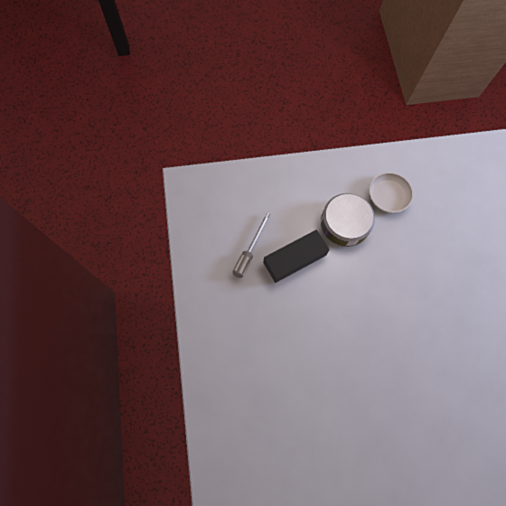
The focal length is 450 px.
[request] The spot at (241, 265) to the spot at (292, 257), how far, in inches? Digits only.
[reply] 3.2
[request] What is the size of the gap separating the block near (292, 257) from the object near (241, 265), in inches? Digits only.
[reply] 0.7
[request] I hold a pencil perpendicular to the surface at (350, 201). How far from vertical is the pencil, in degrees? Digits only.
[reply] 0
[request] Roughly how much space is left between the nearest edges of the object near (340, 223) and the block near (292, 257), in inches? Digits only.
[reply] 0.6
